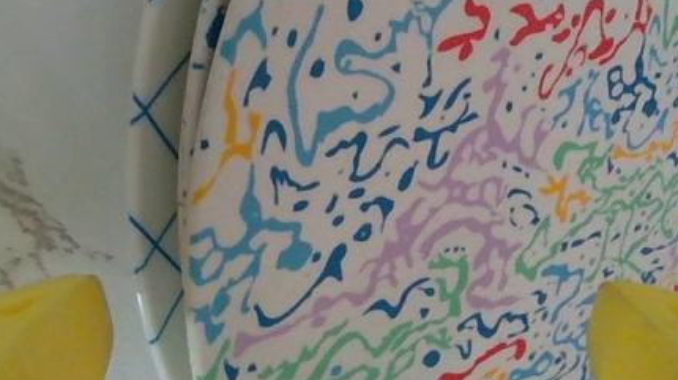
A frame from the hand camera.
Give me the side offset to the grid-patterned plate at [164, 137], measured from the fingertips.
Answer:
left by 28 mm
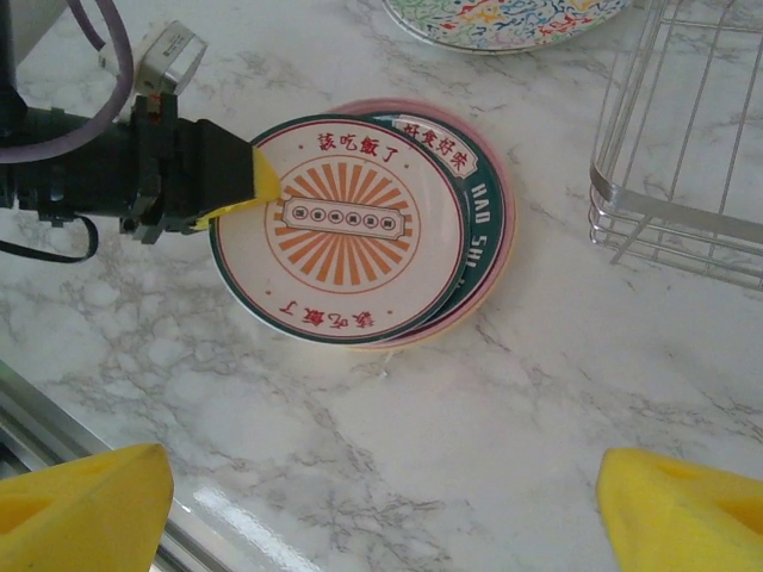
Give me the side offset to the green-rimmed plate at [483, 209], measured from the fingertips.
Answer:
right by 70 mm
